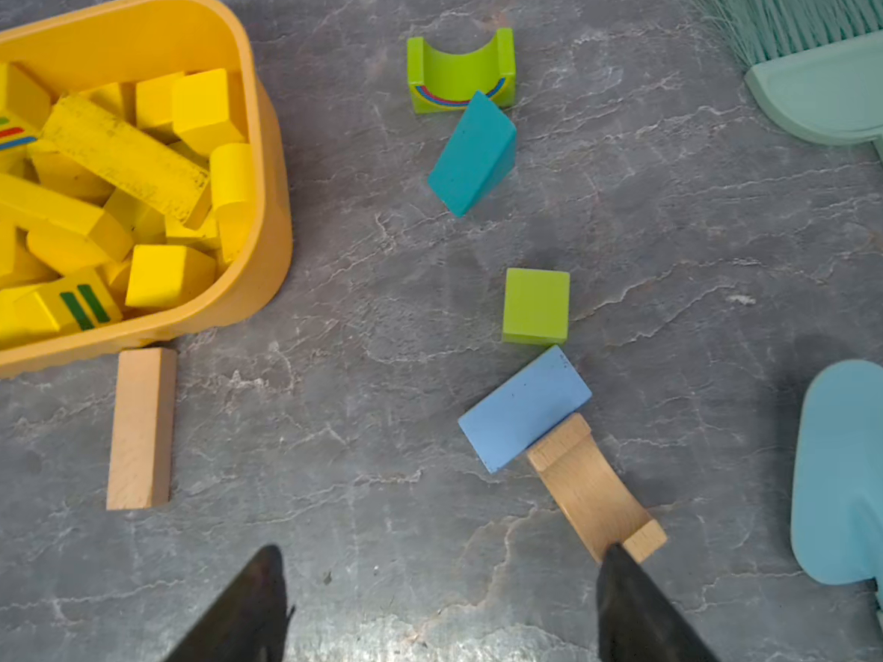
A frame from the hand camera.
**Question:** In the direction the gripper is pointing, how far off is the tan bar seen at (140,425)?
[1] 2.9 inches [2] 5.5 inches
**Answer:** [2]

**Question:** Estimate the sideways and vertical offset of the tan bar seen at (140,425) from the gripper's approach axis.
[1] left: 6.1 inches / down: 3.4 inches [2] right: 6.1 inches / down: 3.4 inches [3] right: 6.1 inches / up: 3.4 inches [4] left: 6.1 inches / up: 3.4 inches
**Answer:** [1]

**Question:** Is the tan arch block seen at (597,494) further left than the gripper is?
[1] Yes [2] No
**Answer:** [2]

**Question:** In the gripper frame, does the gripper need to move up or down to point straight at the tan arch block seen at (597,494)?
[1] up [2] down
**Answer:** [2]

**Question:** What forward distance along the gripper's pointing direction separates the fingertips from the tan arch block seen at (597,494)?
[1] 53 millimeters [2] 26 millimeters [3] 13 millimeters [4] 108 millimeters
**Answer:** [4]

